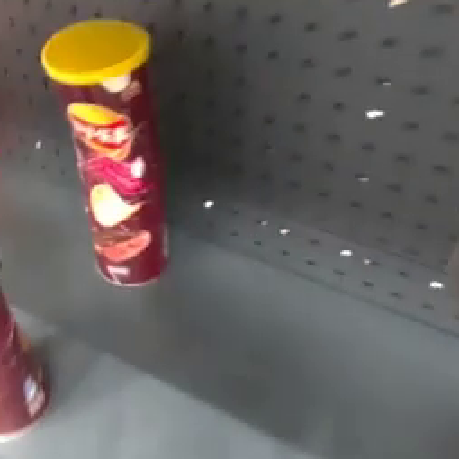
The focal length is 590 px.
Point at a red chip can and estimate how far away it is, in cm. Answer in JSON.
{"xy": [94, 54], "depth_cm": 38.1}
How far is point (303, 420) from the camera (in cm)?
43.9
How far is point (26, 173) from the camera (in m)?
0.65
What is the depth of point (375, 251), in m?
0.46
